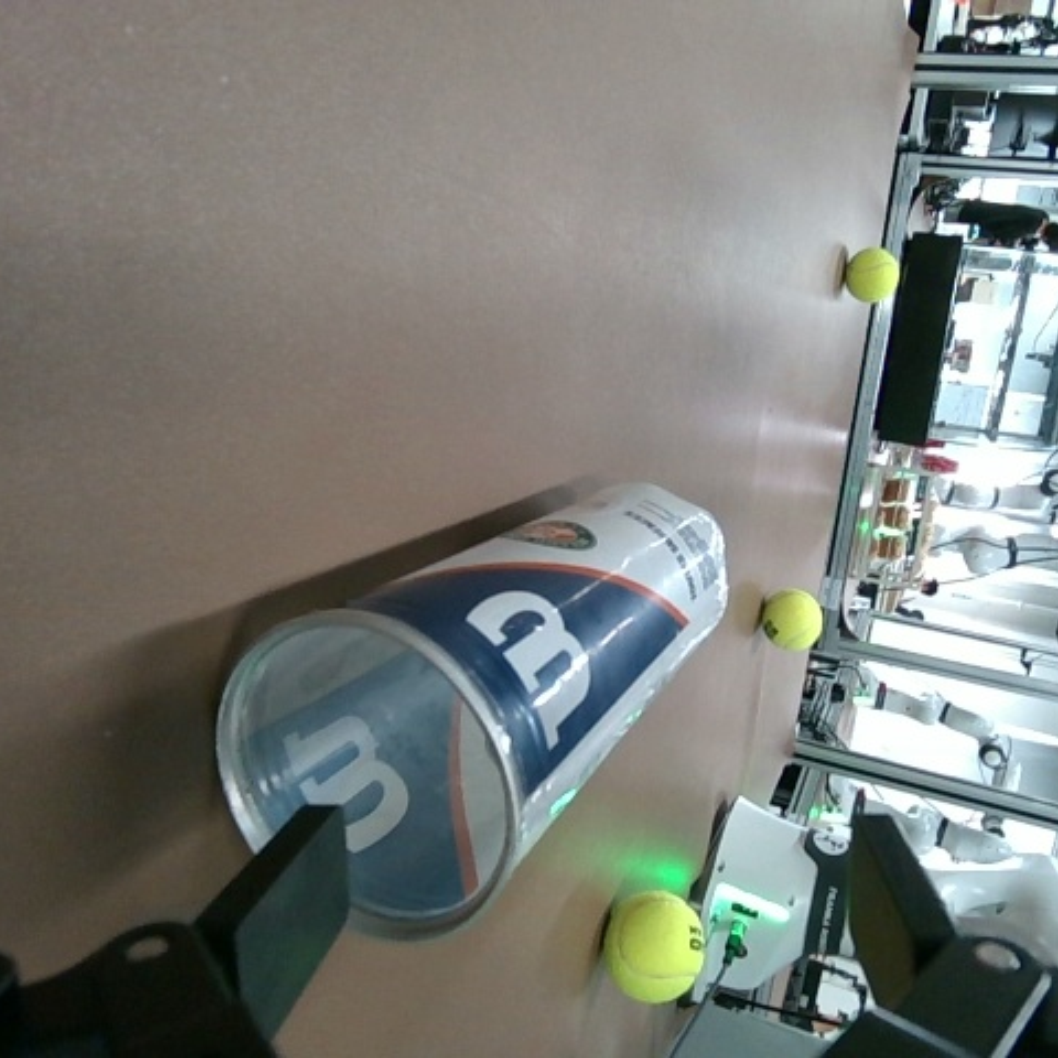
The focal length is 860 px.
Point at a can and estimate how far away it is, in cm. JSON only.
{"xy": [353, 717], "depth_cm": 22.8}
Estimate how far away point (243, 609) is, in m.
0.19
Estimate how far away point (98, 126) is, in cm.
14.1
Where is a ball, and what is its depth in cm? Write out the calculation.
Pixel: (653, 946)
Opposite edges: (605, 946), (704, 946)
Size in pixels = 704 - 605 = 99 px
Physical size ≈ 6.3 cm
Distance from the camera = focal length × physical size / size in pixels = 860 × 6.3 / 99 = 54.7 cm
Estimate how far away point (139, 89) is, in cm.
14.6
